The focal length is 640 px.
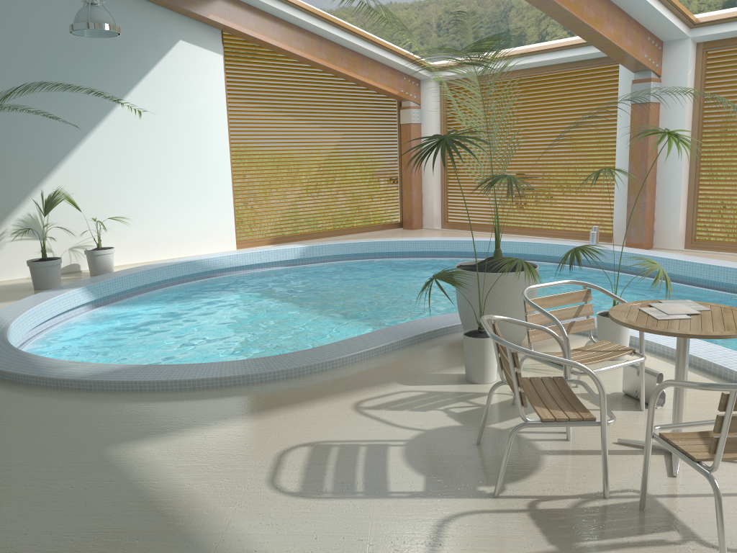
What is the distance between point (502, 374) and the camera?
3324 millimetres

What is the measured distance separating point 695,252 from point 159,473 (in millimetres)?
8656

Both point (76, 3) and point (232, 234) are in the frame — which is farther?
point (232, 234)

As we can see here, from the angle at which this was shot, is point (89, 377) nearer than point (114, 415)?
No

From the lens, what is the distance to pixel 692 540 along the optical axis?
2.53m

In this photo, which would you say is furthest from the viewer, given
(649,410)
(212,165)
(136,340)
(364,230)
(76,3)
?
(364,230)

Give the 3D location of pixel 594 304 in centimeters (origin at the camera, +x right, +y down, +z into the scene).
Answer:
(266, 33, 751)

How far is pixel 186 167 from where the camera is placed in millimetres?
10355

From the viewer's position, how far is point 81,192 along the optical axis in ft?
30.7

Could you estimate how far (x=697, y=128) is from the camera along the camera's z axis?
938 cm

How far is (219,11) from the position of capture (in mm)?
10079

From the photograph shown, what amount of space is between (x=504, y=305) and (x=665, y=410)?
1410 mm

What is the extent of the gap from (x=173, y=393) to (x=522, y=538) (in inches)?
104

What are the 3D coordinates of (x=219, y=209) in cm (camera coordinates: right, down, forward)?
(-252, -114, 1083)

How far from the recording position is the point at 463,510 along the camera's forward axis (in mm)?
2796

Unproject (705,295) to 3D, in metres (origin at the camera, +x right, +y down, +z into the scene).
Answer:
(4.12, 0.23, 7.80)

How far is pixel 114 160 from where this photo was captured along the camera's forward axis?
31.5 feet

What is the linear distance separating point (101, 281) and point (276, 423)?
5350 millimetres

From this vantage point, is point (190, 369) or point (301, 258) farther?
point (301, 258)

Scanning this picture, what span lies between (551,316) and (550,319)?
2 cm

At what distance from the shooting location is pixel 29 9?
8637 millimetres

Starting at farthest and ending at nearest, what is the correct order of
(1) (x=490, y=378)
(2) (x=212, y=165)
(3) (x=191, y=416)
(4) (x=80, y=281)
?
(2) (x=212, y=165), (4) (x=80, y=281), (1) (x=490, y=378), (3) (x=191, y=416)

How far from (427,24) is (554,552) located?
1718 centimetres
